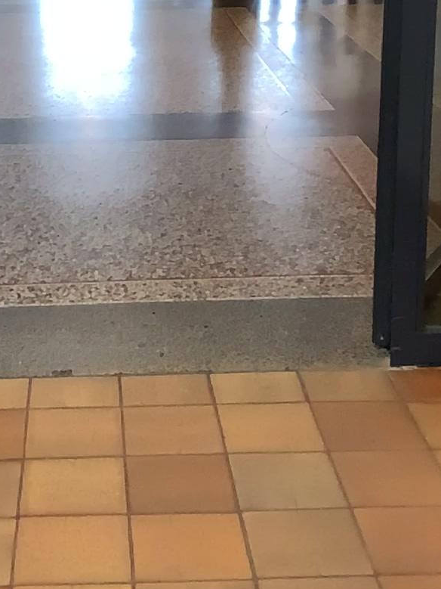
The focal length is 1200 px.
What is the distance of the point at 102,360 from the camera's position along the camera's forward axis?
11.7 ft

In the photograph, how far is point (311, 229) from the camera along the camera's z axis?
463 centimetres

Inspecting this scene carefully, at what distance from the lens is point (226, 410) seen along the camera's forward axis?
3288 mm

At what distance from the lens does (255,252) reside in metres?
4.40

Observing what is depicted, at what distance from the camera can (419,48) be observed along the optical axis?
3354mm

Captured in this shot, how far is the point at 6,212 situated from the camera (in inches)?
186

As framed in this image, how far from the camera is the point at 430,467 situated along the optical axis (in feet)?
9.96

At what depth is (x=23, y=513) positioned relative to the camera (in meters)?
2.81

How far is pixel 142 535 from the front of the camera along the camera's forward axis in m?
2.74
